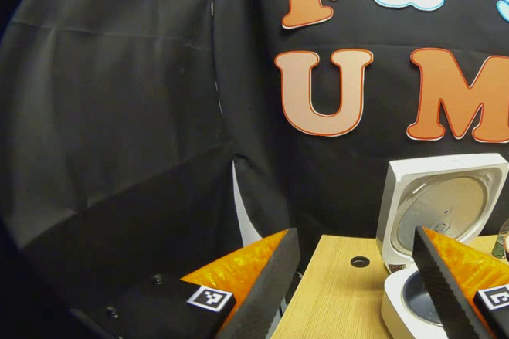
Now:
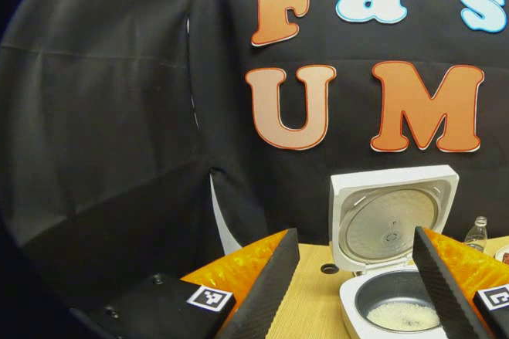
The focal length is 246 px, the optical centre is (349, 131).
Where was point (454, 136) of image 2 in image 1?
[489, 126]
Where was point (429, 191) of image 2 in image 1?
[482, 179]
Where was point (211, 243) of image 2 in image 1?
[229, 237]
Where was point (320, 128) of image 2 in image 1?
[354, 114]
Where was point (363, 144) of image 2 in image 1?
[399, 131]
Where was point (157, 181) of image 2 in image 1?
[179, 169]
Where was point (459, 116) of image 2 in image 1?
[495, 106]
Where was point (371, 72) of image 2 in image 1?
[410, 59]
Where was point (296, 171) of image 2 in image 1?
[326, 159]
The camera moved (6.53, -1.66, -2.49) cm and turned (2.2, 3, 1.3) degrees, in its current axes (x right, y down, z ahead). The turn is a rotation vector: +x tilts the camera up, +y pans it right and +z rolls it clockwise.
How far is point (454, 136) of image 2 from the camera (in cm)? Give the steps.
In image 1: (489, 126)
Lens distortion: too large to triangulate
Depth by eye ~ 70.5 cm
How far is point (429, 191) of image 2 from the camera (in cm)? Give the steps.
In image 1: (482, 179)
Lens distortion: too large to triangulate
Depth by eye ~ 37.7 cm
